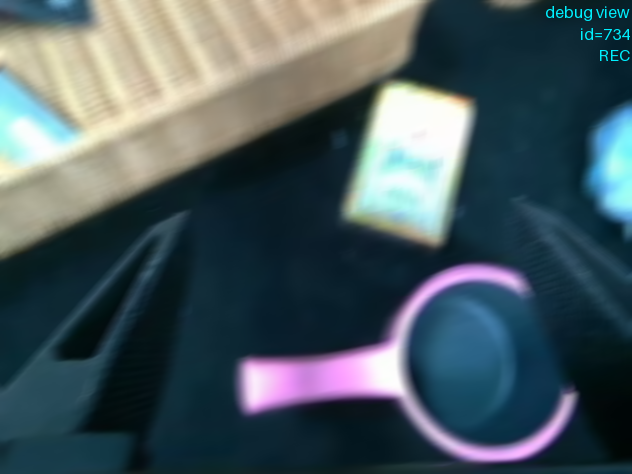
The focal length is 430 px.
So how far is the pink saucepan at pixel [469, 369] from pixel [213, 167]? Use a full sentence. The distance of the pink saucepan at pixel [469, 369] from pixel [213, 167] is about 20.1 centimeters.
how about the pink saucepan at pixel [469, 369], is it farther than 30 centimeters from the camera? no
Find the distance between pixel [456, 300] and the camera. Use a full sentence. The estimated depth of pixel [456, 300] from the camera is 25.7 centimeters.
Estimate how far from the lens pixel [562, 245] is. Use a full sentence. In this image, the depth of pixel [562, 245] is roughly 9.7 centimeters.
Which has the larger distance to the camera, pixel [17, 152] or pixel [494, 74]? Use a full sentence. Comparing how far pixel [17, 152] and pixel [494, 74] are from the camera, the farther is pixel [494, 74].
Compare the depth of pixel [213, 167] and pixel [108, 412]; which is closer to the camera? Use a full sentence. Between pixel [213, 167] and pixel [108, 412], the lens is nearest to pixel [108, 412].
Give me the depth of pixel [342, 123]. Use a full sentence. The distance between the lens and pixel [342, 123] is 28.9 centimeters.
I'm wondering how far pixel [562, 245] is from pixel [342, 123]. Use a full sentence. The distance of pixel [342, 123] from pixel [562, 245] is about 21.2 centimeters.
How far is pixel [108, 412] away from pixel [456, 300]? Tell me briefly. Straight-line distance, pixel [108, 412] to pixel [456, 300]: 22.1 centimeters.
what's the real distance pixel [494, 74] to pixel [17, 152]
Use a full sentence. A straight line from pixel [494, 74] to pixel [17, 152] would be 31.8 centimeters long.
